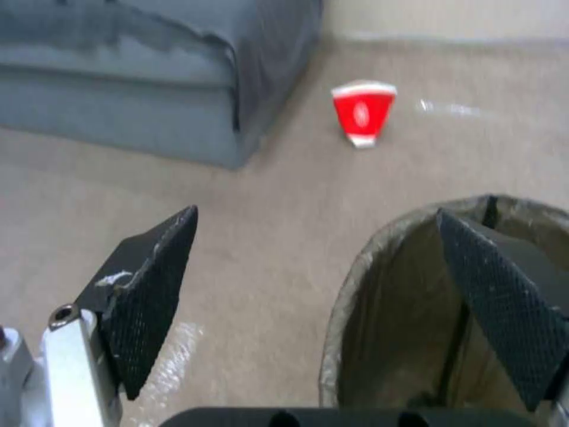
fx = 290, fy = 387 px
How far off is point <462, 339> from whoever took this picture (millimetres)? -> The depth is 302 millimetres.
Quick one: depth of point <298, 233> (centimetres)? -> 58.2 centimetres.
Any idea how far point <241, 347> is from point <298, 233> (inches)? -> Looks like 8.1 inches.
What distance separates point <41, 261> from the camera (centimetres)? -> 58.6 centimetres.
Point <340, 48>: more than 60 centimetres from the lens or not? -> Yes
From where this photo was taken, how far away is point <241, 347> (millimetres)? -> Its depth is about 450 millimetres.
